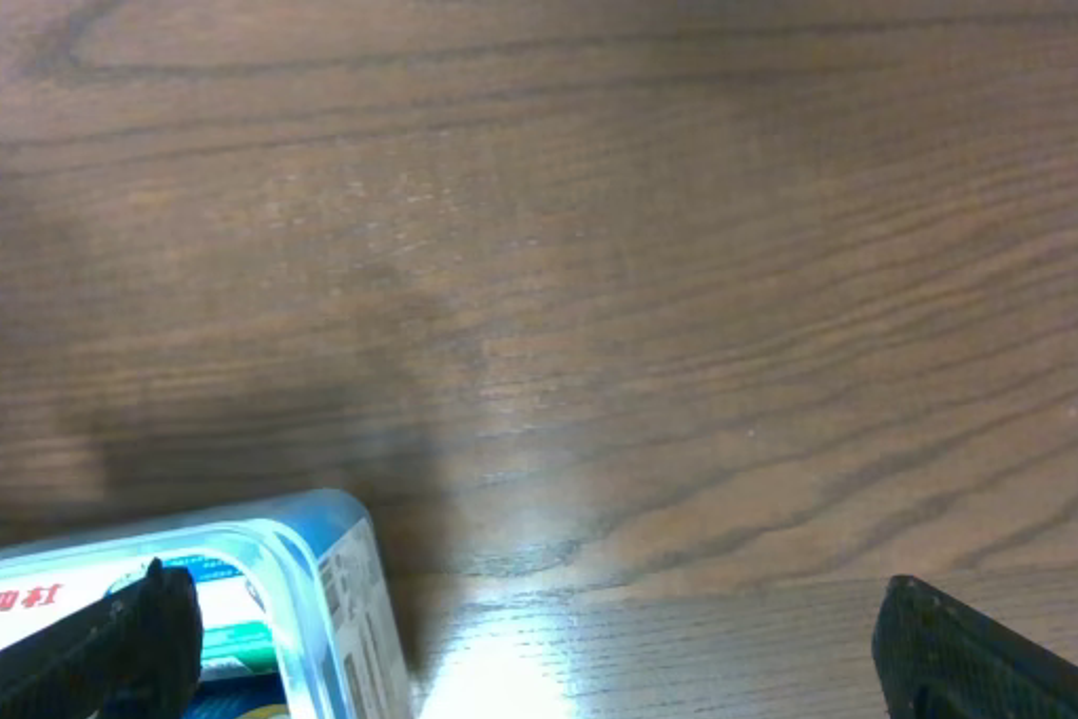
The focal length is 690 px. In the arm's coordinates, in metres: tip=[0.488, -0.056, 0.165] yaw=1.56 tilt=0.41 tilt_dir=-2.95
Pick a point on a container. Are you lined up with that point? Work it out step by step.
Container: at (304, 688)
Spot straight below the gripper: (575, 456)
Error right in the image ≈ -0.063 m
Error up in the image ≈ -0.047 m
Image right, in the arm's axes = (cos(yaw), sin(yaw)) = (cos(1.56), sin(1.56)) = (0.011, 1.000)
Image up, in the arm's axes = (-sin(yaw), cos(yaw)) = (-1.000, 0.011)
Move = error right * image right + error up * image up = -0.063 * (0.011, 1.000) + (-0.047) * (-1.000, 0.011) = (0.046, -0.064) m
Goal = tip + move = (0.488, -0.056) + (0.046, -0.064) = (0.534, -0.120) m
Distance to move = sqrt(0.046^2 + (-0.064)^2) = 0.079 m
Lined up (within 0.02 m)? 0.079 >= 0.02, so no
